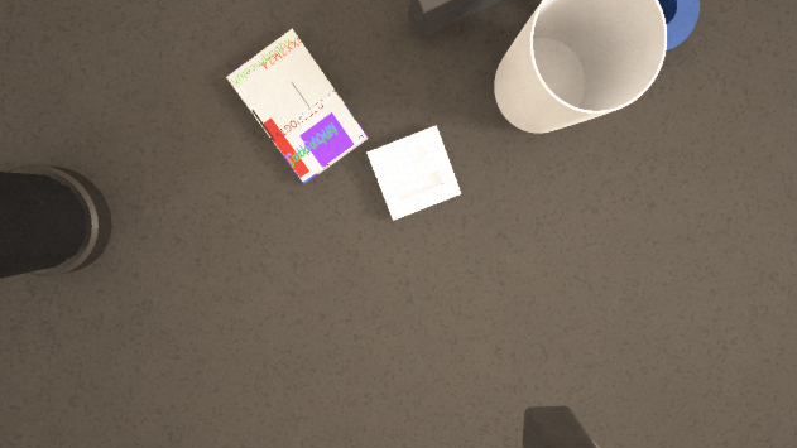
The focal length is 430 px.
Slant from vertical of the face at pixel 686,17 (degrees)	90
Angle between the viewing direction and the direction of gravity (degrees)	3
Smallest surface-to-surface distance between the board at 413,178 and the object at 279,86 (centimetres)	1
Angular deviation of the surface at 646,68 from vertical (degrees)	1
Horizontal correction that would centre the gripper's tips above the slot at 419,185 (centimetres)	8
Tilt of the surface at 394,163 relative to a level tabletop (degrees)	0
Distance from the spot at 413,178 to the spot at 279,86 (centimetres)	13
